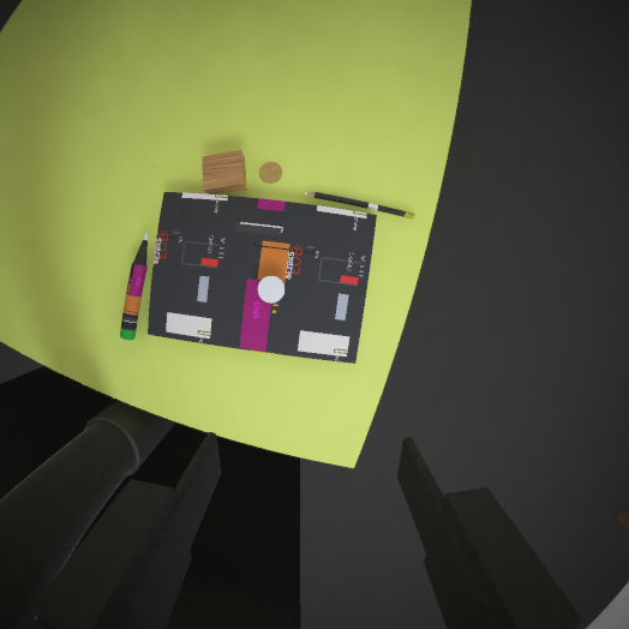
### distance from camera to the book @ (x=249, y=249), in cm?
32.3 centimetres

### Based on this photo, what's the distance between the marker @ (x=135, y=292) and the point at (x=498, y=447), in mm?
1355 millimetres

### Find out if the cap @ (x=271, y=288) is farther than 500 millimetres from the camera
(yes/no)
No

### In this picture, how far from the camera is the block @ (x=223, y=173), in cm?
30.5 centimetres

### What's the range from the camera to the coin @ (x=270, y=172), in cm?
32.6 centimetres

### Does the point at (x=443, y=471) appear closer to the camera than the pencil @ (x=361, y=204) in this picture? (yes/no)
No

